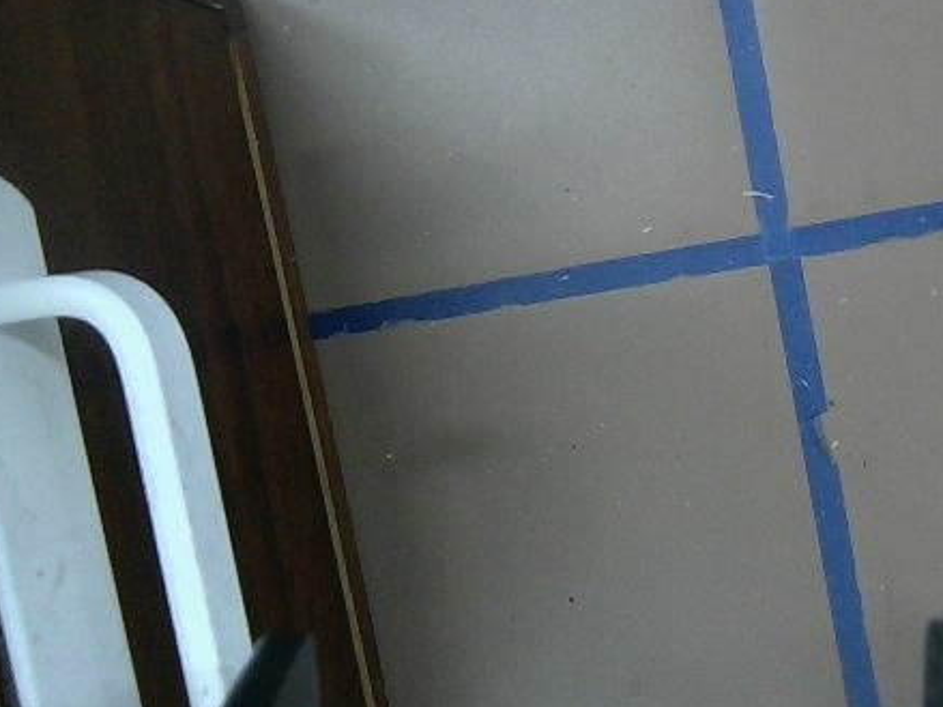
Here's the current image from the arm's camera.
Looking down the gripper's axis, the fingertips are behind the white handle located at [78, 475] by 3.7 cm.
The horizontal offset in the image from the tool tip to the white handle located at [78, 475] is 10.3 cm to the left.
